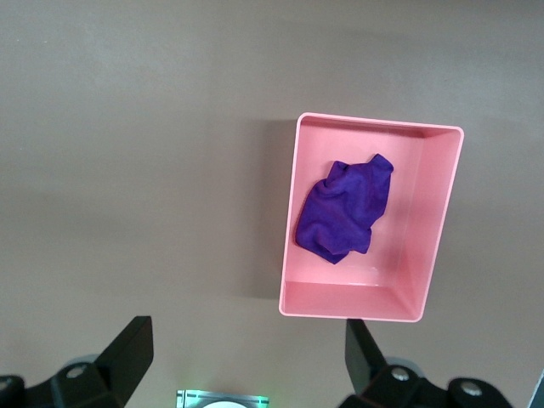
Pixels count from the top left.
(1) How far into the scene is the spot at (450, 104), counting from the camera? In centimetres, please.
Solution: Roughly 54.8 centimetres.
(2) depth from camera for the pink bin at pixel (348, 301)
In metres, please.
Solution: Estimated at 0.579 metres.
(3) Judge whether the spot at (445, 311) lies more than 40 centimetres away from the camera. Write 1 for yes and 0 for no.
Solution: 1
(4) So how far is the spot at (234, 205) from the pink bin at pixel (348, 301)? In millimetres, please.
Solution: Somewhere around 263 millimetres.
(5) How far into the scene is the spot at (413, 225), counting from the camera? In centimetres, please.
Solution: The camera is 58.3 centimetres from the spot at (413, 225).
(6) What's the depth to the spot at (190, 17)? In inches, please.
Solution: 19.9 inches from the camera.
